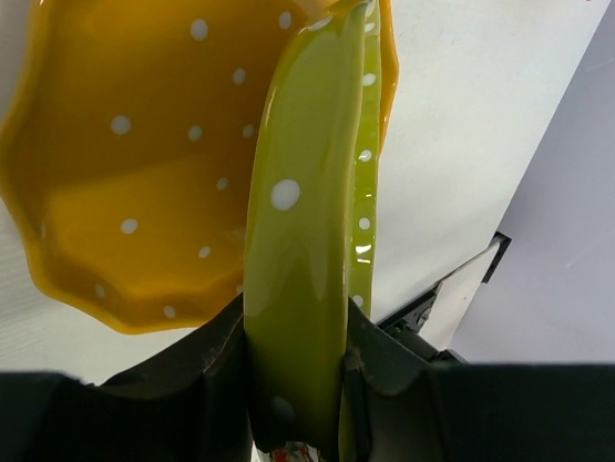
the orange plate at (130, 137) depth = 16.6 centimeters
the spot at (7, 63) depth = 13.4 centimeters
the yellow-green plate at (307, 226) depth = 9.4 centimeters
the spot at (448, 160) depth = 39.5 centimeters
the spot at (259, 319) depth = 9.9 centimeters
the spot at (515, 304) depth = 71.4 centimeters
